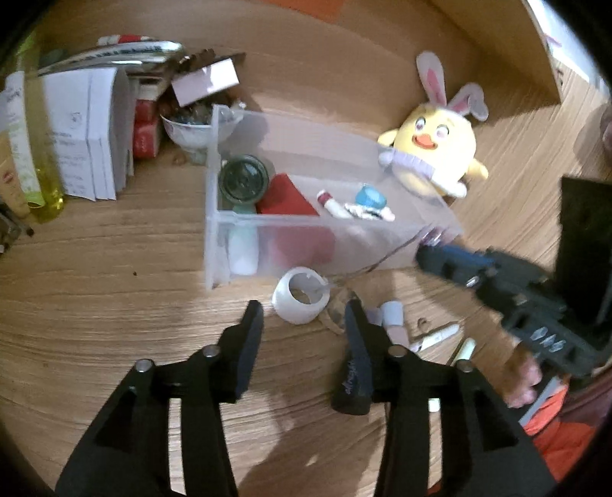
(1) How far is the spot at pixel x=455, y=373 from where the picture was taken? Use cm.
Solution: 6.1 centimeters
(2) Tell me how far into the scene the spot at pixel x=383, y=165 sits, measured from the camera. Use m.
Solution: 0.325 meters
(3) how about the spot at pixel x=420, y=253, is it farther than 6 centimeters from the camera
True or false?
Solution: true
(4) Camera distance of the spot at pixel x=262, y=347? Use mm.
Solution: 152 millimeters
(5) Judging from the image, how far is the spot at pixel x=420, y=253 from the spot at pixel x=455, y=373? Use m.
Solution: 0.083 meters
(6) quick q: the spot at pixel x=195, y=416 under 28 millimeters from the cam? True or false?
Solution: false
